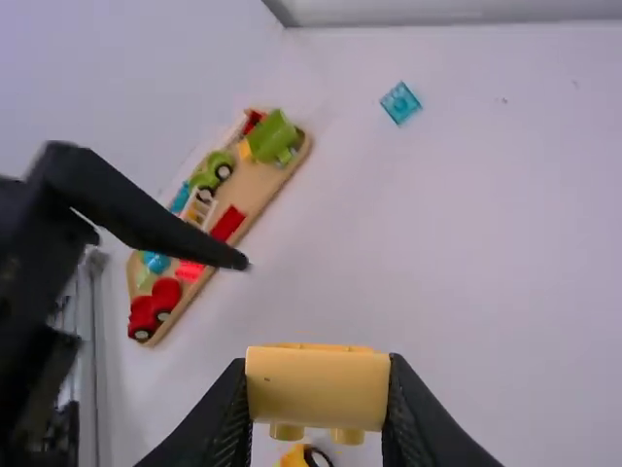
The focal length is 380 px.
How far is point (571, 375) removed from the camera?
21.4 centimetres

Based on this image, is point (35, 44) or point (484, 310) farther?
point (35, 44)

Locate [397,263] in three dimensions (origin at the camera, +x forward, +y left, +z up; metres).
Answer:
(0.330, -0.073, -0.022)

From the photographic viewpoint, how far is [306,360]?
84 millimetres

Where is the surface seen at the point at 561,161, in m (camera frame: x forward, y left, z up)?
(0.279, -0.184, 0.056)

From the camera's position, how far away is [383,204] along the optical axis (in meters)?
0.374

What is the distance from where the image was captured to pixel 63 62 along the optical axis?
2.142 ft

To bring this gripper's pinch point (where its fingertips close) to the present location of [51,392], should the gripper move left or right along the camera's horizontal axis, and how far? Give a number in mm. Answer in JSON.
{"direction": "left", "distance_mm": 118}

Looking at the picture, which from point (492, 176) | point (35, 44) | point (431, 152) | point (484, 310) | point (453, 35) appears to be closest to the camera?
point (484, 310)

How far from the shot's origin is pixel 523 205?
0.282m

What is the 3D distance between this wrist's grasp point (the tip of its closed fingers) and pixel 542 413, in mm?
187

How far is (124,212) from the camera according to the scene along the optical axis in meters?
0.149

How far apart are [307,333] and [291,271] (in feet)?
0.263

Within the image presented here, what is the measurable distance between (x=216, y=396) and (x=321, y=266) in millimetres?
319

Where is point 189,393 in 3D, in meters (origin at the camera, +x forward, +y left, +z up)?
(0.427, 0.139, -0.175)

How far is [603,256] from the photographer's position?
0.232 meters

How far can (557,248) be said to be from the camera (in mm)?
252

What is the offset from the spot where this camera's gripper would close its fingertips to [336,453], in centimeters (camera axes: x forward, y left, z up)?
(18.5, -1.7, -12.5)

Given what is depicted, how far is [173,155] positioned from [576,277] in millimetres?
757

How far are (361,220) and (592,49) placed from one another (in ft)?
0.783

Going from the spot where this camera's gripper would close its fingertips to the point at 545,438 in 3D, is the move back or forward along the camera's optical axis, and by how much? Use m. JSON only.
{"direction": "forward", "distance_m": 0.113}

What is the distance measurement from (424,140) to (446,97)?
5.5cm

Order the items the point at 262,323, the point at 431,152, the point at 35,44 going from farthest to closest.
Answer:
1. the point at 35,44
2. the point at 262,323
3. the point at 431,152

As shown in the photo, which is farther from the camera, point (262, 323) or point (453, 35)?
point (453, 35)

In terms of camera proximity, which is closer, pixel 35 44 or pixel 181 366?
pixel 181 366

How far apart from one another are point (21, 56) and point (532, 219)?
2.568 feet

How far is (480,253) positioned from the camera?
285mm
